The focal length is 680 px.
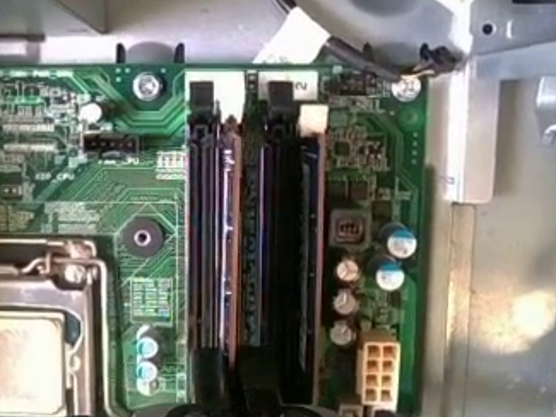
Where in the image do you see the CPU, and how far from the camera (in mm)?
(12, 361), 190 mm

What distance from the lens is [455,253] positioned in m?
0.22

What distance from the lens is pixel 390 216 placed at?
20.0 centimetres

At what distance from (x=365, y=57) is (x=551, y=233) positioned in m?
0.09

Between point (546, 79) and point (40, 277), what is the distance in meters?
0.16

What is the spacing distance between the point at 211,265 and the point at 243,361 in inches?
1.33

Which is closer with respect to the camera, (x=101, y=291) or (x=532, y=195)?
(x=101, y=291)

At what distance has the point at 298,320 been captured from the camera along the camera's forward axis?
0.18 metres

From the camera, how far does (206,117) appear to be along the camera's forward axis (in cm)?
17.7

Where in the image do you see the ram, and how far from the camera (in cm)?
(230, 289), 17.7 cm

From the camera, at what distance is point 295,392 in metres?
0.18

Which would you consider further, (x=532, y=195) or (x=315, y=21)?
(x=532, y=195)

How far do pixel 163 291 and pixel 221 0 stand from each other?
0.284 ft

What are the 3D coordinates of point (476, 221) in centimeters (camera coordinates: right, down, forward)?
(6.0, 0.4, 22.0)

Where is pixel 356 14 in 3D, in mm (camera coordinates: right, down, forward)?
(22, -57, 201)

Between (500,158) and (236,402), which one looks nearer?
(236,402)

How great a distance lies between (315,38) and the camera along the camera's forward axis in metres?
0.19

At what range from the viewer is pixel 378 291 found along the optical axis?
7.96 inches

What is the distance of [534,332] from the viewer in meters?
0.23
